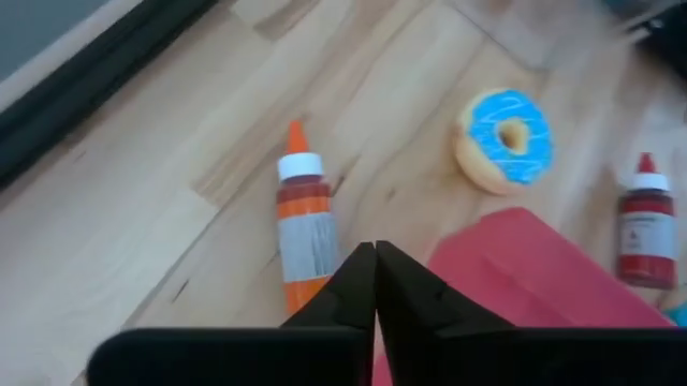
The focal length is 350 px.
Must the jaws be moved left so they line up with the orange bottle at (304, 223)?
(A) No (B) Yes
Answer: B
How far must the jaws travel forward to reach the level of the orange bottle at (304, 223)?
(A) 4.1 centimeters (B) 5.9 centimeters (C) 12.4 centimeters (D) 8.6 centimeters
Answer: D
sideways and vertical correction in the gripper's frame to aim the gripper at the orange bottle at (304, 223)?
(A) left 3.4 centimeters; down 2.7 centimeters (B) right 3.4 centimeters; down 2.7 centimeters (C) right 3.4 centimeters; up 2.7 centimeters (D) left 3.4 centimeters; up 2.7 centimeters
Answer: A
